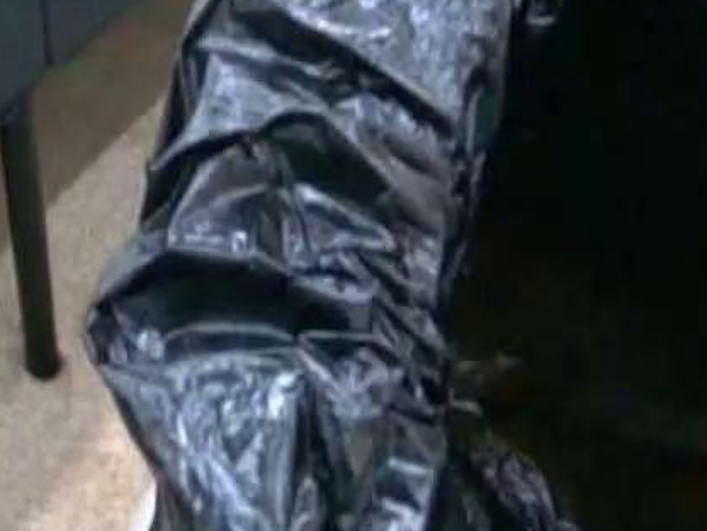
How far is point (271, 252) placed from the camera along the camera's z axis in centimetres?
11.0

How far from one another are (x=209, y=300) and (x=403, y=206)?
28 mm

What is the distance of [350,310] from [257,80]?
0.100ft

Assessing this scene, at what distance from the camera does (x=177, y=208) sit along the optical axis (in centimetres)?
11.0

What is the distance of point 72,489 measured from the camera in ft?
1.753

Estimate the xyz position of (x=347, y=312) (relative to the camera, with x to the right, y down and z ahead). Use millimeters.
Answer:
(-1, 5, 108)

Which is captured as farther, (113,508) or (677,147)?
(113,508)

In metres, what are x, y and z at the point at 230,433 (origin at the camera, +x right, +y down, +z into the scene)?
(-0.015, 0.015, 0.096)

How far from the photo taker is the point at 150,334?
10.5cm

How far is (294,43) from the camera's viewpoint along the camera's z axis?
0.411 ft

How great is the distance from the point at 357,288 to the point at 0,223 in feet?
2.159

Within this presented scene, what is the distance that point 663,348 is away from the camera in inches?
8.98

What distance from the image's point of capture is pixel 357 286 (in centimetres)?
11.0

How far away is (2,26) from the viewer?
16.63 inches

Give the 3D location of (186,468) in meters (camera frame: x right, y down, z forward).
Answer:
(-0.019, 0.017, 0.093)

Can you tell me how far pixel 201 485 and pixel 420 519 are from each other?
0.082 ft

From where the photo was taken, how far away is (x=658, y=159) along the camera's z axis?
21.3 cm

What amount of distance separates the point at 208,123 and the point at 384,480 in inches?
1.77
